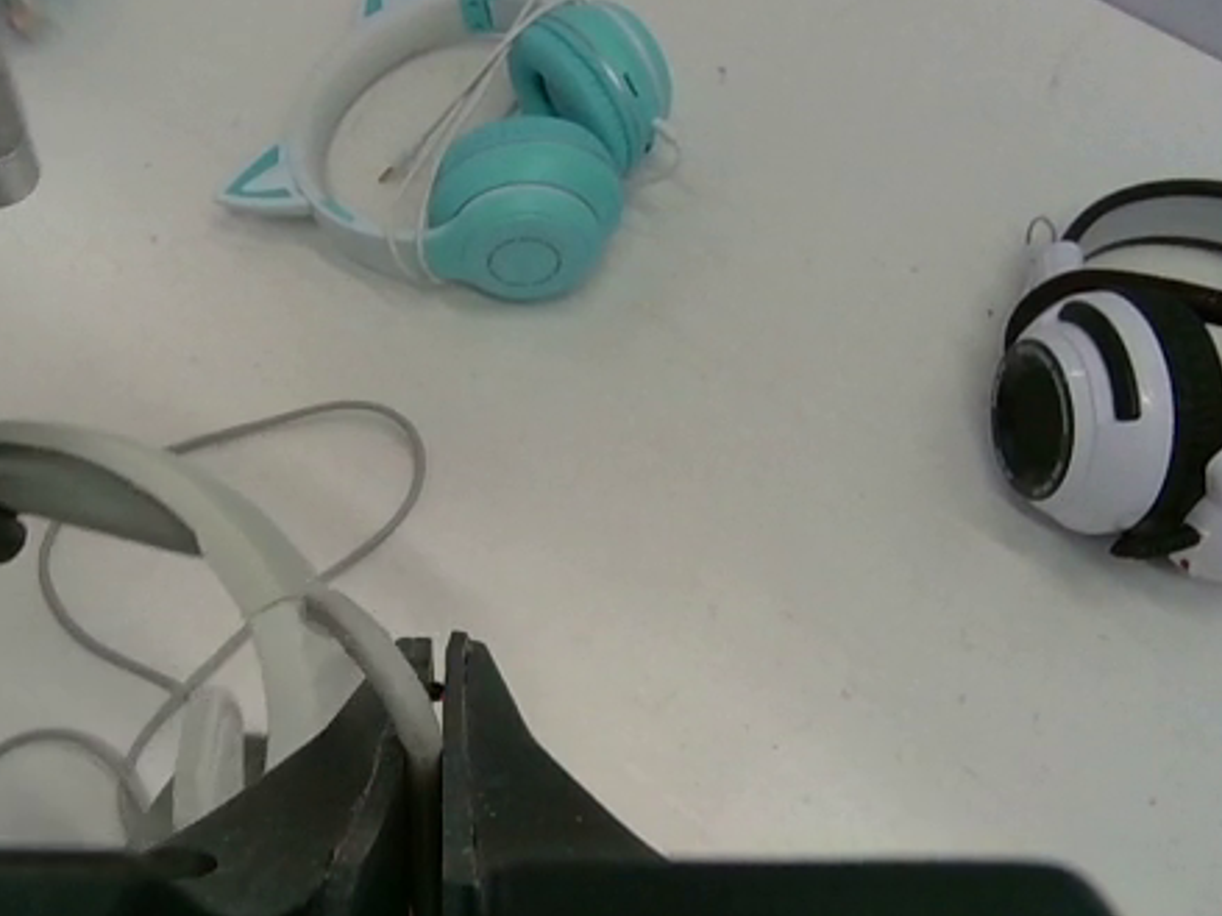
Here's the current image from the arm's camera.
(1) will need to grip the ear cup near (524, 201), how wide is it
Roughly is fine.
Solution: The width of the ear cup near (524, 201) is 86 mm.
